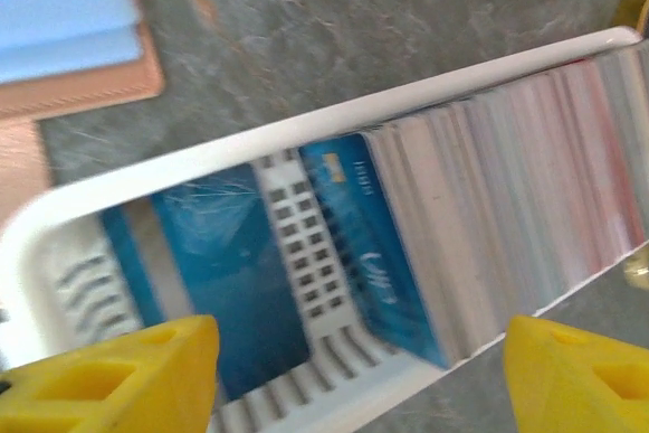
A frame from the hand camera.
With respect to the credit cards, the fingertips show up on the left side of the frame.
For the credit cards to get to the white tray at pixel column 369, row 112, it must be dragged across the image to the left.
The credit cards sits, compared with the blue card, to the right in the photo.
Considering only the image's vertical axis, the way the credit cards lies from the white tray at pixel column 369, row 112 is down.
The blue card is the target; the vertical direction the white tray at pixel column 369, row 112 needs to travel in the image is down.
